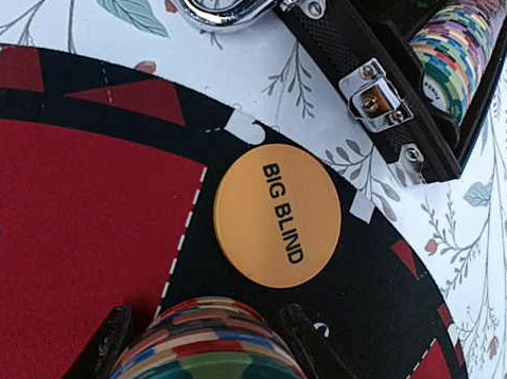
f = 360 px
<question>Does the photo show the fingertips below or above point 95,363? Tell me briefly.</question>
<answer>The fingertips appear above point 95,363 in the photo.</answer>
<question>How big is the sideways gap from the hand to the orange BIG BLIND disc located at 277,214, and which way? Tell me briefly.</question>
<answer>Maybe 2.4 cm to the right.</answer>
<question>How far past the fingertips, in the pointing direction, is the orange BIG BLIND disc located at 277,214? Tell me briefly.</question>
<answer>Roughly 3.1 cm ahead of the tips.</answer>
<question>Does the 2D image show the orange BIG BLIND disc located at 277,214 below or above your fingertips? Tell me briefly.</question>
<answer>In the 2D image, the orange BIG BLIND disc located at 277,214 is above the fingertips.</answer>
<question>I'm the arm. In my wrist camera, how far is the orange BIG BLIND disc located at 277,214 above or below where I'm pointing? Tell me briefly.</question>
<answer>It's 1.5 cm up.</answer>
